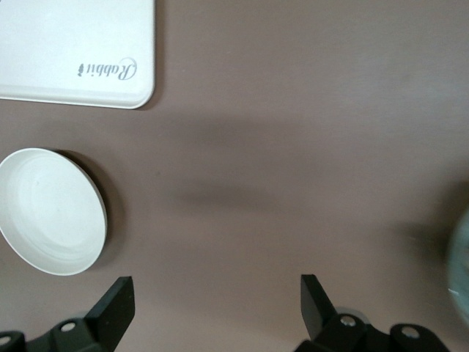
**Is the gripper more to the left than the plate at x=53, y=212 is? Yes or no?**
No

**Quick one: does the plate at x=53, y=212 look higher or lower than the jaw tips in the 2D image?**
Higher

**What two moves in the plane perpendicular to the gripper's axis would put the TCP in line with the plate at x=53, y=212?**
10.7 inches to the left, 1.0 inches down

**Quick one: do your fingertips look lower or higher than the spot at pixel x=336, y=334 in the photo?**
Higher

